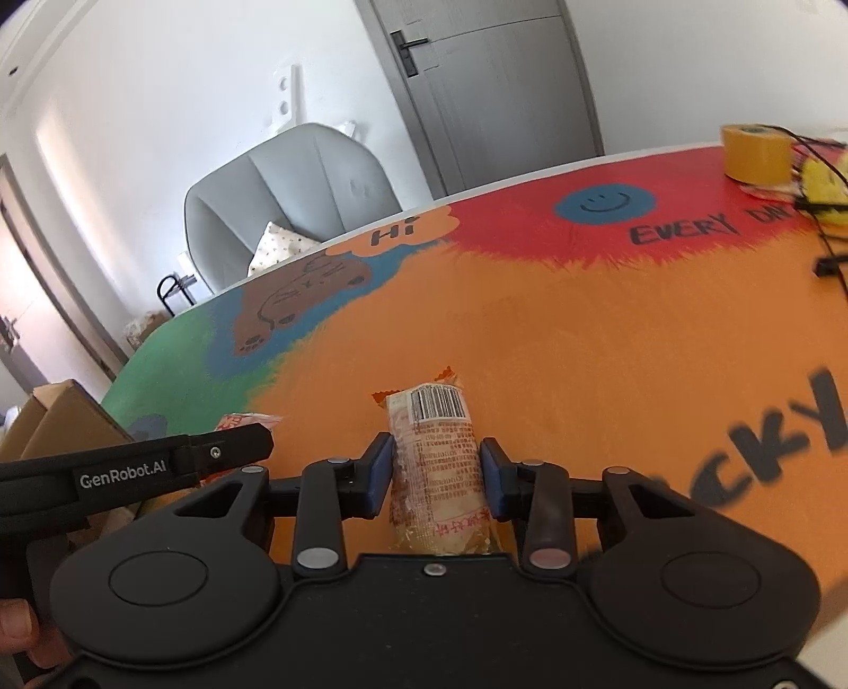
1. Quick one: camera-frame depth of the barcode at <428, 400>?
The barcode at <428, 400> sits about 14.6 centimetres away.
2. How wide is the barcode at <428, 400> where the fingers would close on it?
Somewhere near 2.0 centimetres.
